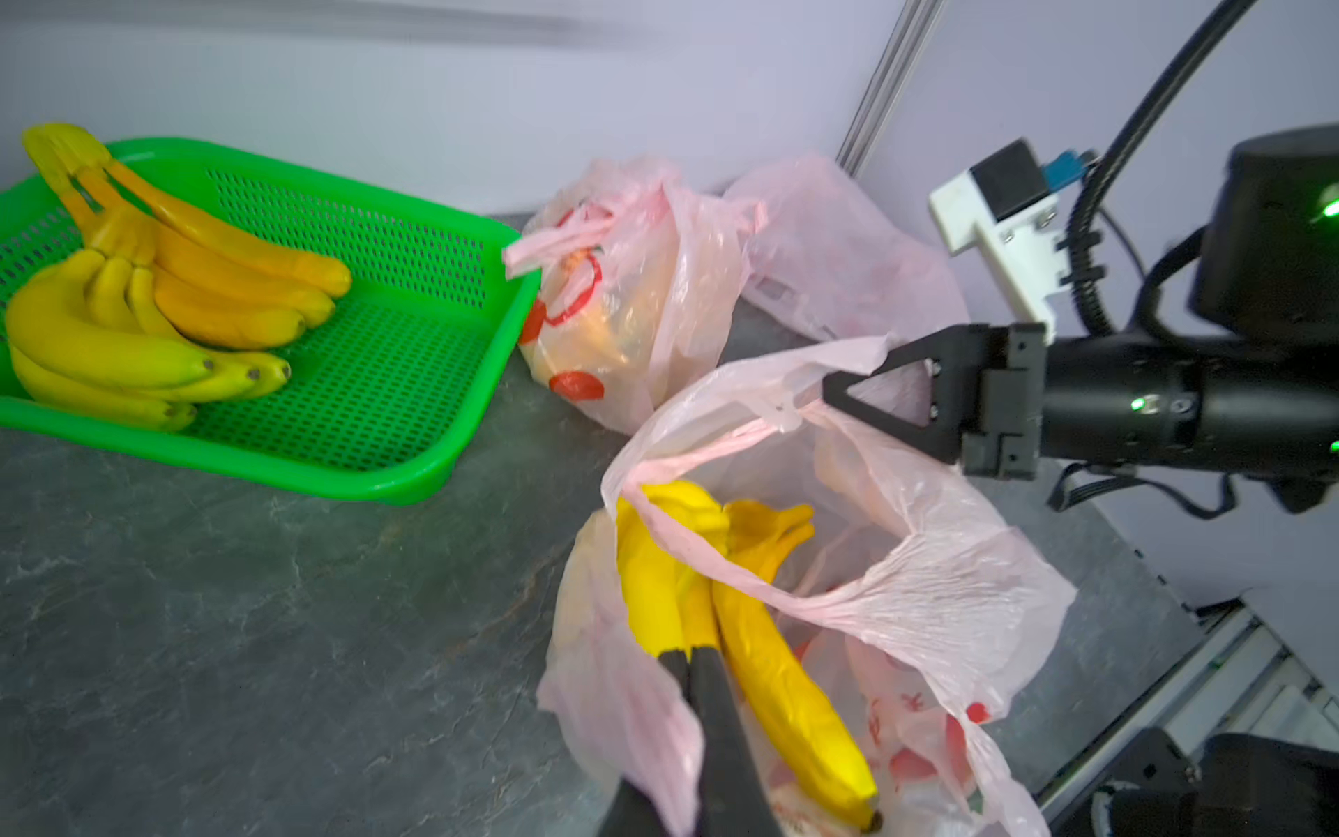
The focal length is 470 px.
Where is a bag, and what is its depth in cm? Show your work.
Pixel: (634, 245)
Edges: (567, 399), (675, 167)
Size in the image = sqrt((675 - 567)^2 + (399 - 167)^2) = 256 px
Actual size ≈ 22.1 cm
Depth = focal length * actual size / size in the image = 470 * 22.1 / 256 = 40.6 cm
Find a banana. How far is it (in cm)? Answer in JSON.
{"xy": [137, 411], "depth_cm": 31.4}
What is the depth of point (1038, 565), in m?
0.20
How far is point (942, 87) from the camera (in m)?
0.66
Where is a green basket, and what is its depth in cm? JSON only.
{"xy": [365, 431], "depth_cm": 39.6}
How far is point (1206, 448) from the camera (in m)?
0.18
